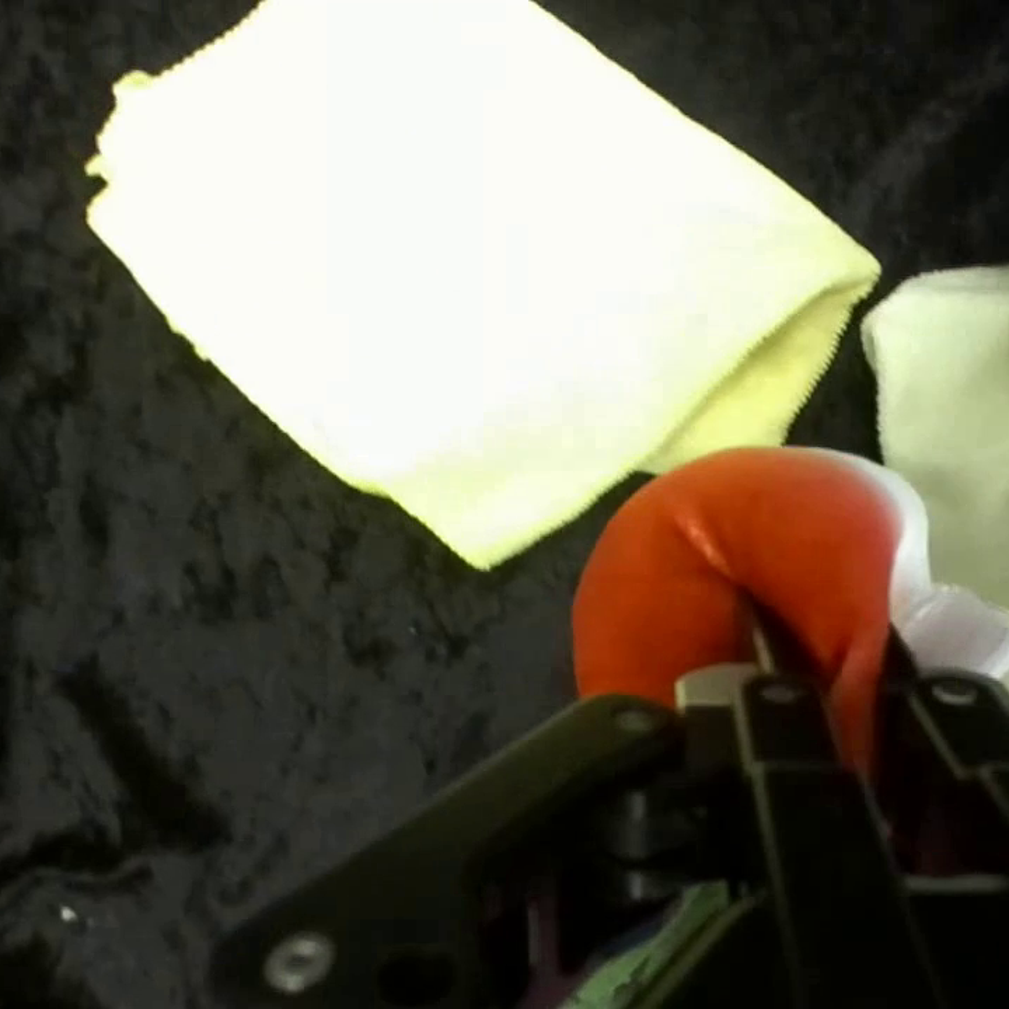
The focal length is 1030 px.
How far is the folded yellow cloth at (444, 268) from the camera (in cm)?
26.4
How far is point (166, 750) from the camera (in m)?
0.321
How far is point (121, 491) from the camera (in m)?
0.318
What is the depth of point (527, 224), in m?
0.266
